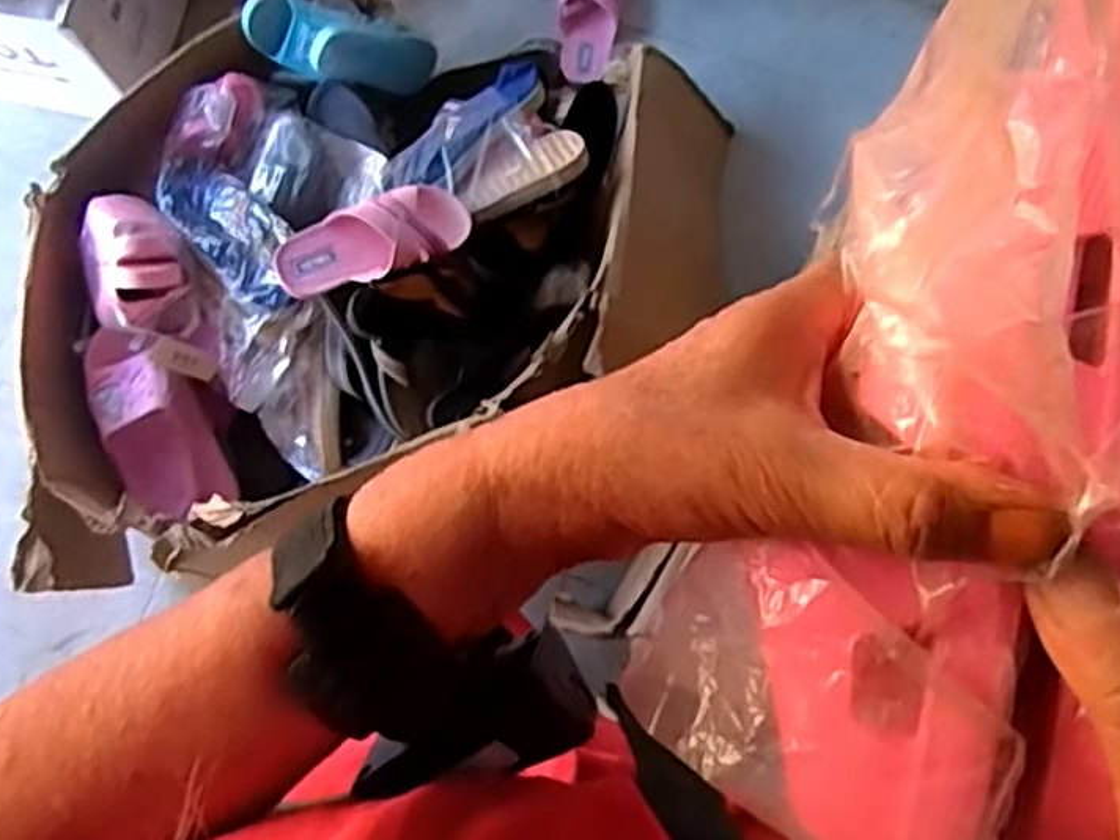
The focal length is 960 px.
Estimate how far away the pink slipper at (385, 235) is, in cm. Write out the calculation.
Edge pixels: (277, 276), (465, 206)
Physical size across the view ≈ 23.0 cm
Size in the image = √((465 − 277)² + (276 − 206)²) = 201 px
Distance = focal length × physical size ÷ size in the image = 960 × 23.0 ÷ 201 = 109.9 cm
